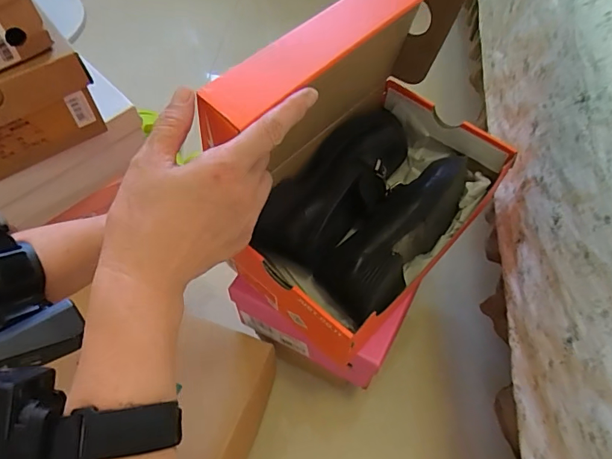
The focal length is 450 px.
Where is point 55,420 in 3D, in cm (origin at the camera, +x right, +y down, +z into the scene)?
(-12.6, 9.6, 22.4)

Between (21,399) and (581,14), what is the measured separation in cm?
56.3

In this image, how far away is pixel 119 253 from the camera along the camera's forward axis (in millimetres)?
243

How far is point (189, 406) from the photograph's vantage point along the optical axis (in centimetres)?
53.8

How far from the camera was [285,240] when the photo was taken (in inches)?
19.45

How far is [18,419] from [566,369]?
1.276 ft

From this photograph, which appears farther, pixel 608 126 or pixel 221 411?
pixel 221 411

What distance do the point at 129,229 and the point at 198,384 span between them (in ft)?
1.180

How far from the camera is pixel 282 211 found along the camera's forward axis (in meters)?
0.502

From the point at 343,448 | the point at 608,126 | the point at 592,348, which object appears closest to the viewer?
the point at 592,348

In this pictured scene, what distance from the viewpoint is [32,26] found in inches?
16.78

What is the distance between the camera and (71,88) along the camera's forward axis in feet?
1.591

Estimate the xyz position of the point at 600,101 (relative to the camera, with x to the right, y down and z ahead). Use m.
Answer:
(0.256, -0.111, 0.390)

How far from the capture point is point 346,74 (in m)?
0.545

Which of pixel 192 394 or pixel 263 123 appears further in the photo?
pixel 192 394

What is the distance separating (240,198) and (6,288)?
17.3 centimetres

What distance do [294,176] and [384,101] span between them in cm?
18.0

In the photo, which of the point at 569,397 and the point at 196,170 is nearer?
the point at 196,170

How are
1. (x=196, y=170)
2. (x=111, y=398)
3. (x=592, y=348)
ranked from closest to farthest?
(x=111, y=398) → (x=196, y=170) → (x=592, y=348)

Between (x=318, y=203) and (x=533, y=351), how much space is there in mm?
261

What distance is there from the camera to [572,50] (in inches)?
17.53

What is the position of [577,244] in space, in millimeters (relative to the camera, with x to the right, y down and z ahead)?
(231, 13, 380)

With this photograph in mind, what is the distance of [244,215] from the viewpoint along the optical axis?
28.2cm
